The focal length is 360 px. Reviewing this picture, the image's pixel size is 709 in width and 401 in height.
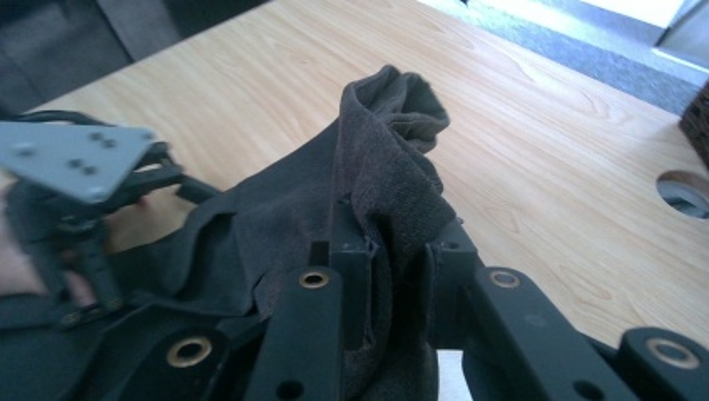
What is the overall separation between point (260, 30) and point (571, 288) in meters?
0.47

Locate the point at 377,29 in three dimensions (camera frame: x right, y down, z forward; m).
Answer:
(0.030, -0.224, 0.475)

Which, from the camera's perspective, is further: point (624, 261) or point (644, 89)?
point (644, 89)

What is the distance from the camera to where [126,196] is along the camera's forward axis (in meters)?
0.25

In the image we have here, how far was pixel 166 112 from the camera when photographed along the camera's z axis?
40.8 cm

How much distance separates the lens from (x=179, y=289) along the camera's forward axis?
261mm

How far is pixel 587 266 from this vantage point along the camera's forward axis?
0.27m

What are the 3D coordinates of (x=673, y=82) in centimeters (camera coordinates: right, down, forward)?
(106.4, -39.2, 120.4)

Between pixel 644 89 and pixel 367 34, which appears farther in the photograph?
pixel 644 89

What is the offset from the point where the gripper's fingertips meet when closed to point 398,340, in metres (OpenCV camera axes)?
(0.002, 0.029, -0.021)

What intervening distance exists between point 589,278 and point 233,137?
338 millimetres

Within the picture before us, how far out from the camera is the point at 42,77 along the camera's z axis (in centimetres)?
97.1

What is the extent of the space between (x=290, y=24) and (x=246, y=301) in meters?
0.40

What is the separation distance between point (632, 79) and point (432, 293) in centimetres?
154.0

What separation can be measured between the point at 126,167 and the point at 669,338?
0.24m

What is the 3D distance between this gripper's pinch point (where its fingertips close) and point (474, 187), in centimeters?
22.4

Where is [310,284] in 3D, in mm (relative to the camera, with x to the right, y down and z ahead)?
(-8, 16, 70)

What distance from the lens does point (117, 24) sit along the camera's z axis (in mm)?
1023

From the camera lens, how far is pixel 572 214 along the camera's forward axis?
0.29 metres

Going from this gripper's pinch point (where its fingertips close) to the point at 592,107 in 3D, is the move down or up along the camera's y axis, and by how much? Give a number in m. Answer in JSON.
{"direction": "up", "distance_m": 0.099}

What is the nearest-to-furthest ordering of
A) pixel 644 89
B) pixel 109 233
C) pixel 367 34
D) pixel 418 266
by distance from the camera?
1. pixel 418 266
2. pixel 109 233
3. pixel 367 34
4. pixel 644 89

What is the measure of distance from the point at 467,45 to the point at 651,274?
0.31m

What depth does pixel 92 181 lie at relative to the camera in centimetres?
19.6

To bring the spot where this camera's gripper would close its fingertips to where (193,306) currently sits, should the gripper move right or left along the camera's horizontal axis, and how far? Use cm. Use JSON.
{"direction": "left", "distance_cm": 12.1}

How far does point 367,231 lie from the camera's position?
8.8cm

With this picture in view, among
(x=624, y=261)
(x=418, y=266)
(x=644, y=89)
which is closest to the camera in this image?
(x=418, y=266)

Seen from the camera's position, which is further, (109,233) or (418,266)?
(109,233)
